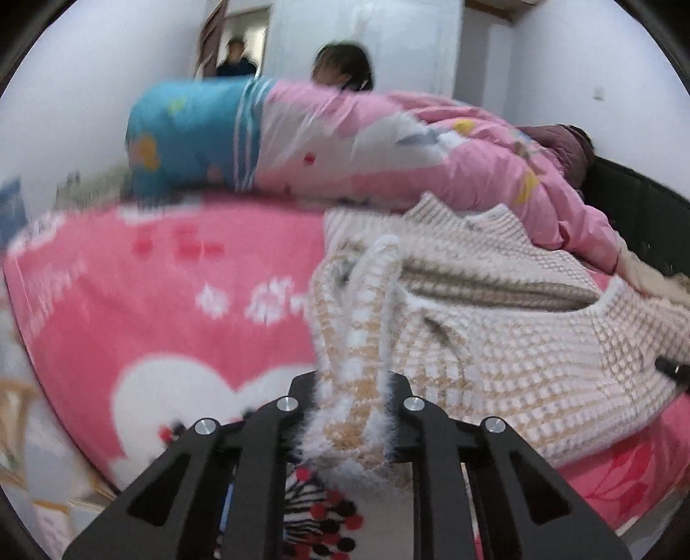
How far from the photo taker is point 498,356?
18.6 cm

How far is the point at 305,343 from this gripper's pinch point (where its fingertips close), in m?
0.083

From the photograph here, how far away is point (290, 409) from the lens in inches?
3.11

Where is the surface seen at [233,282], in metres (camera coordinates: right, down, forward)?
(-0.118, -0.007, 0.270)

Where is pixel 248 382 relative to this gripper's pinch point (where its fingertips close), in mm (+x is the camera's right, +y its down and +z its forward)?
(-66, 31, 40)

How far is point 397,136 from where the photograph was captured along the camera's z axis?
1.398ft

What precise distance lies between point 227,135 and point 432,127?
44.8 centimetres

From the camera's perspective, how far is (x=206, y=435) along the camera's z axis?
6.3 centimetres

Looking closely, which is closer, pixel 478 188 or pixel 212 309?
pixel 212 309

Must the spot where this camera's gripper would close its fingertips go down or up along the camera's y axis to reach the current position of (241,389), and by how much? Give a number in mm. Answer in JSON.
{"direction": "down", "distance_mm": 35}

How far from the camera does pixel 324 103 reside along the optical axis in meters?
0.422

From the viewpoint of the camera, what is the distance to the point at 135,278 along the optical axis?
0.251 m

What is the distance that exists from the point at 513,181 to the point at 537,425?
0.522m

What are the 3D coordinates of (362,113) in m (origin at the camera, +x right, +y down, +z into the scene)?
(0.035, -0.329, 0.420)

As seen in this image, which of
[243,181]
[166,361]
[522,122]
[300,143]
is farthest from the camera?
[522,122]

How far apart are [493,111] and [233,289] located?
2887 millimetres

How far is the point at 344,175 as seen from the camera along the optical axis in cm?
46.7

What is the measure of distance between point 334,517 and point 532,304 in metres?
0.293

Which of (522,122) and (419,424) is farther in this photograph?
(522,122)

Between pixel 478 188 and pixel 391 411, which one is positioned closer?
pixel 391 411

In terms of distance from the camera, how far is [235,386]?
166mm

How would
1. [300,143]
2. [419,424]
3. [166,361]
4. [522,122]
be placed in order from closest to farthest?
[419,424] < [166,361] < [300,143] < [522,122]

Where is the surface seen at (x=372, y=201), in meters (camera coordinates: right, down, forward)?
(0.061, -0.180, 0.523)

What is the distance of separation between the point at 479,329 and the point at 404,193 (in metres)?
0.354

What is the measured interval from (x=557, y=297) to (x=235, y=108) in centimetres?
64.5

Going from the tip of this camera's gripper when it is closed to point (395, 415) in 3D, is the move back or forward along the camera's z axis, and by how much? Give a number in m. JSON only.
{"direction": "back", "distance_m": 0.051}

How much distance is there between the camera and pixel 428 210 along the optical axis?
43.0 centimetres
